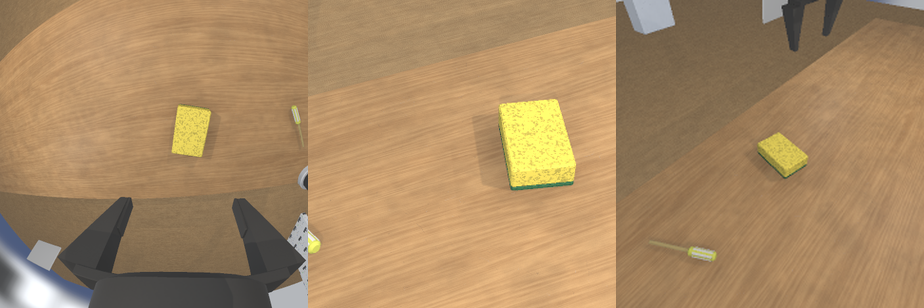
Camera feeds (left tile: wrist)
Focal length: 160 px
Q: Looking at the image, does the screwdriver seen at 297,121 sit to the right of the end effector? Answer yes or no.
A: yes
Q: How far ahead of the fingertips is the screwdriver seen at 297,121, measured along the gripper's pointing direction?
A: Still 27.0 centimeters.
